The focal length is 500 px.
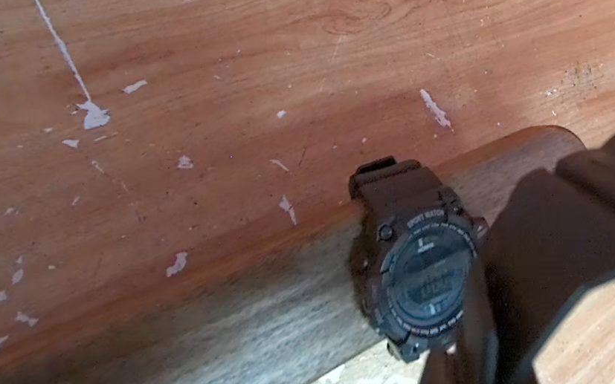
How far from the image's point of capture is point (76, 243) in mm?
269

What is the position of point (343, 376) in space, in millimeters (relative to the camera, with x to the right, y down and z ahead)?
(21, 84, 274)

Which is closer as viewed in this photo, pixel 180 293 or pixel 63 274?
pixel 180 293

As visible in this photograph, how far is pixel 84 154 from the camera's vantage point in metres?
0.275

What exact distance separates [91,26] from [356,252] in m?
0.180

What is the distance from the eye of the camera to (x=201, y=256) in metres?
0.275

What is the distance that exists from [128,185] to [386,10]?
16.5 centimetres

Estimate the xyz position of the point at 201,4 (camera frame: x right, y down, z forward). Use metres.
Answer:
(-0.056, -0.097, 0.295)

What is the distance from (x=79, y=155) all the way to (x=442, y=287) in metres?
0.178

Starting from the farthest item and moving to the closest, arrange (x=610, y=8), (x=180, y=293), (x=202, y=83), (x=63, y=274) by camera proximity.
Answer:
(x=610, y=8) → (x=202, y=83) → (x=63, y=274) → (x=180, y=293)

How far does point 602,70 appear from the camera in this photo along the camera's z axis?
333 mm

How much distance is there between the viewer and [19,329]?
10.32 inches

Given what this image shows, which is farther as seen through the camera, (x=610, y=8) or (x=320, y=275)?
(x=610, y=8)

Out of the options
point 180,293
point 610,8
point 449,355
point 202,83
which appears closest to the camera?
point 449,355

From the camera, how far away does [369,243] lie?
0.191 metres

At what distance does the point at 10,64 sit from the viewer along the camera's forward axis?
0.277m

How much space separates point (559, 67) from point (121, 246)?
0.281m

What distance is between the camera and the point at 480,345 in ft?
0.273

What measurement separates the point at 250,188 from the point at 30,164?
90 mm

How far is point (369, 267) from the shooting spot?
0.187 meters

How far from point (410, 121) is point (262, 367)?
6.33 inches

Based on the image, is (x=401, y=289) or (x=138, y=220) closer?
(x=401, y=289)

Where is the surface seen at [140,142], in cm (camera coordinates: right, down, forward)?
(-7.5, -2.5, 27.9)
